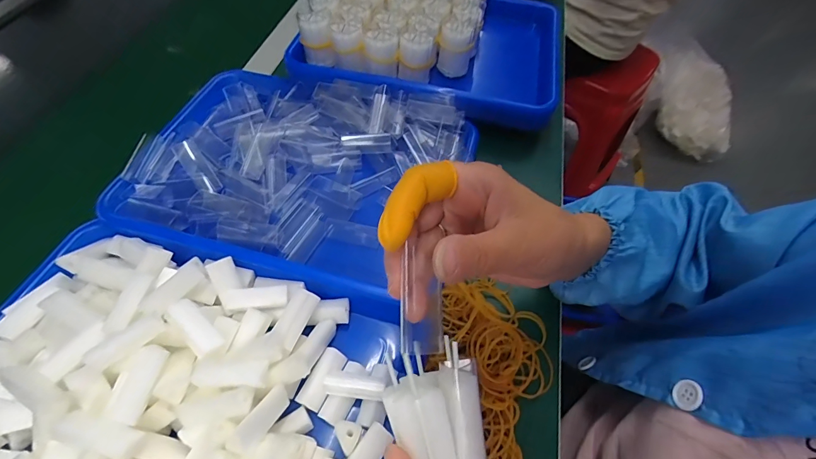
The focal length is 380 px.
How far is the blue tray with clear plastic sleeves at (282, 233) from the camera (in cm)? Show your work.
Endpoints: (102, 195), (385, 285)
True span ~ 31.3 cm
Span in the image = sqrt((385 - 102)**2 + (285 - 195)**2) = 297 px
Distance from the camera = focal length * true span / span in the image = 380 * 31.3 / 297 = 40.0 cm
